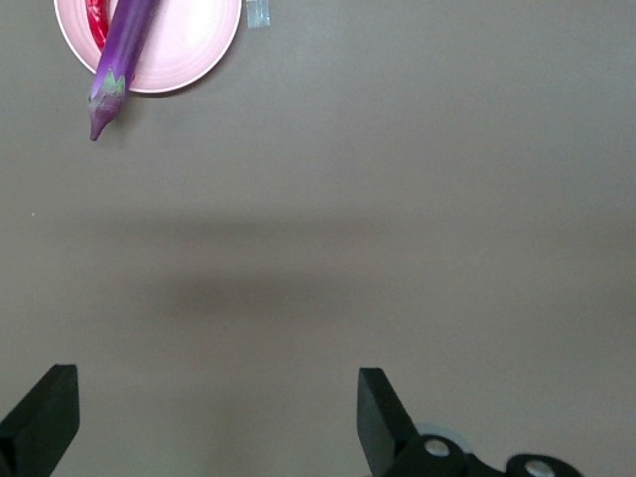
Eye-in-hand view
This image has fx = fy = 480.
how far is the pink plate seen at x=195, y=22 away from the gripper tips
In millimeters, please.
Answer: 439
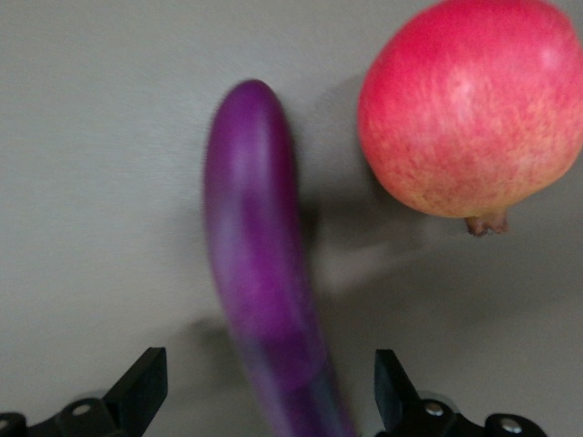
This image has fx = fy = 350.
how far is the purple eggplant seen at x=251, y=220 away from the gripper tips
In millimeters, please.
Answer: 68
